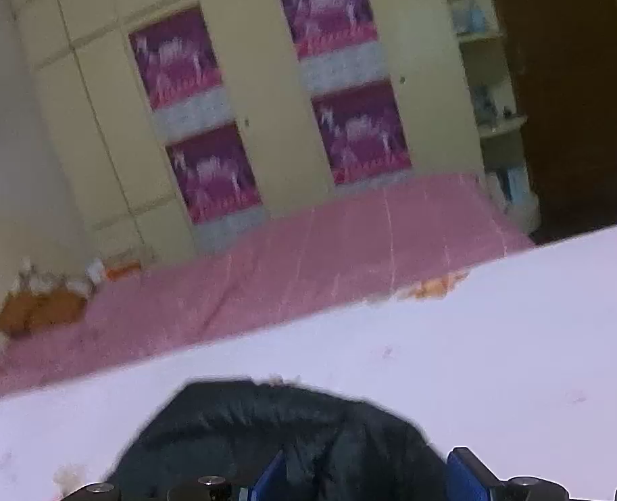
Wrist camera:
Q: In this image, is the surface at <496, 390> over 0.7 metres away from the camera?
A: No
Q: In this image, is the surface at <351, 257> over 2.8 metres away from the camera?
A: No
Q: In this image, is the surface at <186, 343> over 0.7 metres away from the camera?
A: Yes
Q: In this image, is the surface at <374, 159> over 4 metres away from the camera?
A: No
Q: In this image, is the surface at <134, 123> over 4 metres away from the camera?
A: No
Q: In this image, is the surface at <23, 67> over 1 metre away from the camera?
A: Yes
